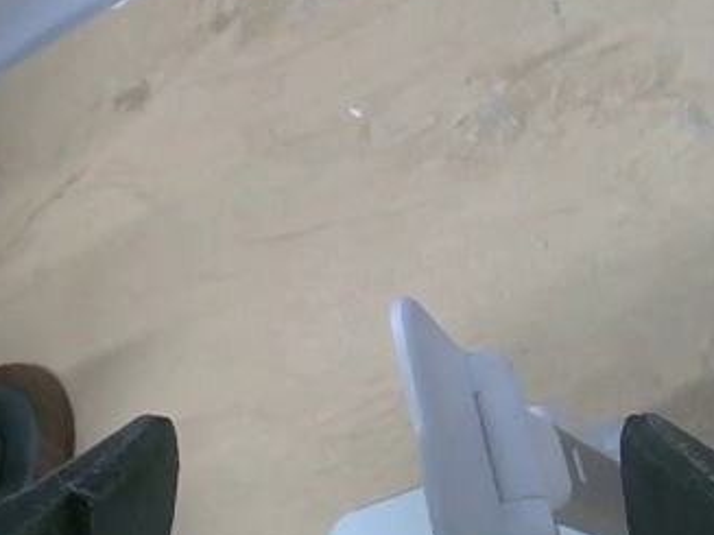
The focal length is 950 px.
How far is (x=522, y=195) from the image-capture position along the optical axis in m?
0.330

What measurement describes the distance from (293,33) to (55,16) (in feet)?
0.600

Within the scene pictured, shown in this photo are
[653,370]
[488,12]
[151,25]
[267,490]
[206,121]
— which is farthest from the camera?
[151,25]

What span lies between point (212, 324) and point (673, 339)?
0.183m

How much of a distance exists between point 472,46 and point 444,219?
7.4 cm

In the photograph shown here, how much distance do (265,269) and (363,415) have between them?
81 millimetres

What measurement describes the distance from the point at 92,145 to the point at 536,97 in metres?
0.230

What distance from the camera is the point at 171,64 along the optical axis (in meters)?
0.464

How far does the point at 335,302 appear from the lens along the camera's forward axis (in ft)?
1.164

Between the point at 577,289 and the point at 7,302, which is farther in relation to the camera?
the point at 7,302

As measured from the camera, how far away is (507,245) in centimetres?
32.6

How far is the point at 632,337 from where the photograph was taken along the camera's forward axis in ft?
0.945

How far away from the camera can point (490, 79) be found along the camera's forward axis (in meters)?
0.359

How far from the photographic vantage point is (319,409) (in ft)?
1.111

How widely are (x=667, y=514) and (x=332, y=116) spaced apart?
0.293m

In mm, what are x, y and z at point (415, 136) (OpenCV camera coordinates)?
(23, -49, 366)

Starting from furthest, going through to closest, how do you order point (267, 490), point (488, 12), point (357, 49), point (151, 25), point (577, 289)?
point (151, 25), point (357, 49), point (488, 12), point (267, 490), point (577, 289)

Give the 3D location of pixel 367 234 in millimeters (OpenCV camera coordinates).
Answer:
(5, -12, 359)

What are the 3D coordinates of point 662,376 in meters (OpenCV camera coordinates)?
(0.092, 0.033, 0.278)

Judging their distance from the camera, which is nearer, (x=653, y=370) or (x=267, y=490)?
(x=653, y=370)

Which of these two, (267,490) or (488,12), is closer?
(267,490)

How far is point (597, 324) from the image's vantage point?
0.296 metres

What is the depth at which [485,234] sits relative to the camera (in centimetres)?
33.2
